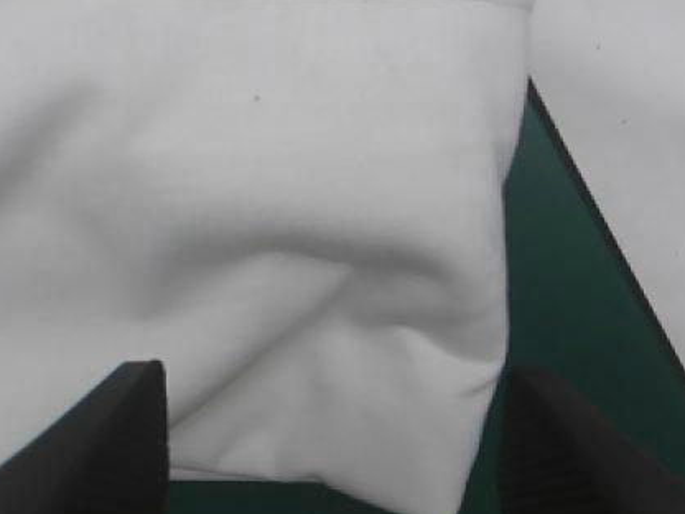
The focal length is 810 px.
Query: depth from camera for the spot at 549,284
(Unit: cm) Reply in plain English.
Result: The z-distance from the camera to the spot at 549,284 is 21.1 cm.
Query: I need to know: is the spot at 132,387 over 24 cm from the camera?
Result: no
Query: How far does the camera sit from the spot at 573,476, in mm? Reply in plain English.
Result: The z-distance from the camera to the spot at 573,476 is 94 mm.
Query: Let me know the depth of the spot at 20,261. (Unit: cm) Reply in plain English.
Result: Along the camera's viewing axis, the spot at 20,261 is 19.8 cm out.
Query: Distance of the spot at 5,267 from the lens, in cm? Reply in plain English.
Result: The camera sees the spot at 5,267 at a depth of 19.8 cm.
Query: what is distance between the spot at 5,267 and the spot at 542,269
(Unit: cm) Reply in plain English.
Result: The real-world distance between the spot at 5,267 and the spot at 542,269 is approximately 13.4 cm.
